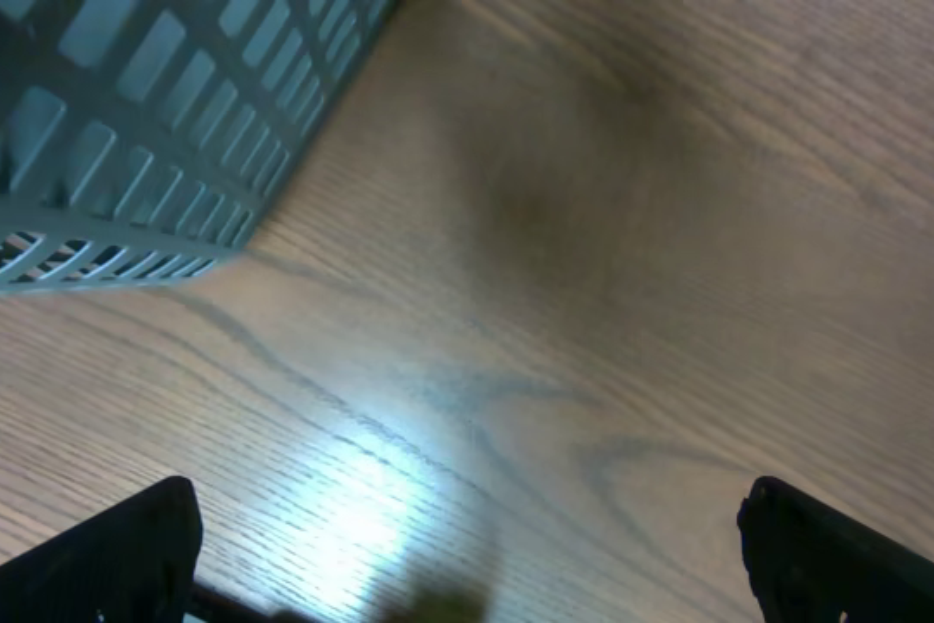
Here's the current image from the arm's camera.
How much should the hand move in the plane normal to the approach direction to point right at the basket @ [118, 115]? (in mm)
left: 99 millimetres / up: 53 millimetres
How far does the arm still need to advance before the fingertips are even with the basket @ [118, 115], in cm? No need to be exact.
10 centimetres
